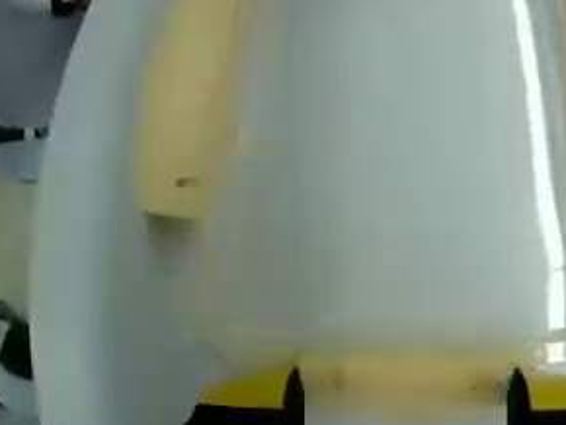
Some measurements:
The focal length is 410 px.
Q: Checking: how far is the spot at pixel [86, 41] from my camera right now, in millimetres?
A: It's roughly 192 mm from the lens.
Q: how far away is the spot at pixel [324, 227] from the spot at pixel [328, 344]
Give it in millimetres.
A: 39 mm
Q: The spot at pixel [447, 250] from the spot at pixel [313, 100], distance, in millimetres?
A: Just about 71 mm.
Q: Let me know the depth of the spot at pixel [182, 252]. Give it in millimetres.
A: The spot at pixel [182, 252] sits about 150 mm away.
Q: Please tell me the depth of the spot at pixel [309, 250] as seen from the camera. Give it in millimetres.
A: Around 136 mm.
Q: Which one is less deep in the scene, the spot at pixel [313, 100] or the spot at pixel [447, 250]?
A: the spot at pixel [447, 250]
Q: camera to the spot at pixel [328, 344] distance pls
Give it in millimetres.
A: It's about 129 mm away.
